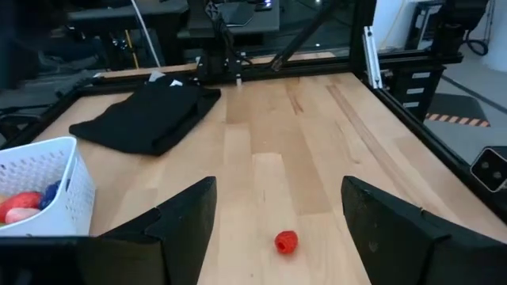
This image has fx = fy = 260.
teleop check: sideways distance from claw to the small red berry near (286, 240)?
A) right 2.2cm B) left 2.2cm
A
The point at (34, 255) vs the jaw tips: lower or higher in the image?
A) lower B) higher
A
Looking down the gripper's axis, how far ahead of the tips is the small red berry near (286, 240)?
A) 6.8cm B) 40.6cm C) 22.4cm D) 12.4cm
D
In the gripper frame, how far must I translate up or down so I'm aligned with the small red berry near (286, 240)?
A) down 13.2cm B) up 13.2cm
A
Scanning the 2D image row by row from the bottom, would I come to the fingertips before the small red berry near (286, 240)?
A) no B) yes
A
